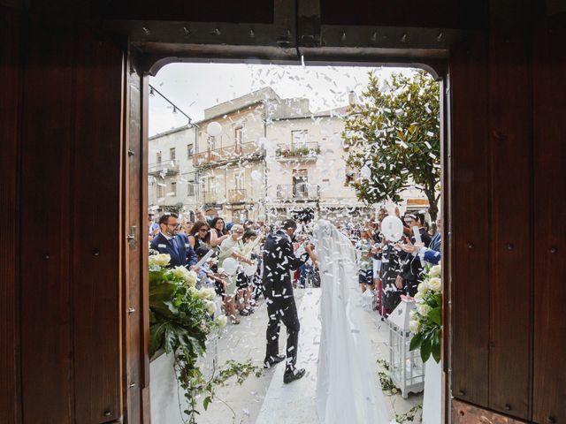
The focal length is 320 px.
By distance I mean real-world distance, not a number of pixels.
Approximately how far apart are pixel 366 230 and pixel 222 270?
2402 mm

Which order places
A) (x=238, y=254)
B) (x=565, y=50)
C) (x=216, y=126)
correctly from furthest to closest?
(x=238, y=254)
(x=216, y=126)
(x=565, y=50)

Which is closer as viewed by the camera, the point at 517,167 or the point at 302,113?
the point at 517,167

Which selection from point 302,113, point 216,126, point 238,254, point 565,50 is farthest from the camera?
point 238,254

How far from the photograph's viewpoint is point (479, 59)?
1.36 meters

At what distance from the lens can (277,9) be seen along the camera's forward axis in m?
1.33

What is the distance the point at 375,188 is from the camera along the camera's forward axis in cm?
318

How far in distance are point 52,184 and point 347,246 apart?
2.47 m

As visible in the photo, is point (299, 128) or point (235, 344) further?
point (235, 344)

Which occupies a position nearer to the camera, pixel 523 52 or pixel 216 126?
pixel 523 52

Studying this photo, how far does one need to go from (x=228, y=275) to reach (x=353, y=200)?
2136 millimetres

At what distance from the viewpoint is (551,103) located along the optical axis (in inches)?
49.4

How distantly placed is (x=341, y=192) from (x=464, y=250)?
8.72 feet

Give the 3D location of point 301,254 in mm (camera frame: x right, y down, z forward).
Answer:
(235, 556, 4082)

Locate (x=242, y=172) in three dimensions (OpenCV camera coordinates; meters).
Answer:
(-0.54, -0.53, 4.22)

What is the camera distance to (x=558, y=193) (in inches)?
49.1

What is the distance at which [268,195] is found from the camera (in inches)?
164

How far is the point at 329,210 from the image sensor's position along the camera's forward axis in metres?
3.72

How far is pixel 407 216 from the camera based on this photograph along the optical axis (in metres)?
4.87

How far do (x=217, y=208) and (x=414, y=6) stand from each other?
17.6ft

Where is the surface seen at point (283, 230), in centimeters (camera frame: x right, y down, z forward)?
(1, 23, 389)

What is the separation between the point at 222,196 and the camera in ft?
17.6

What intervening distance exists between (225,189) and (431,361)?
3.54 m
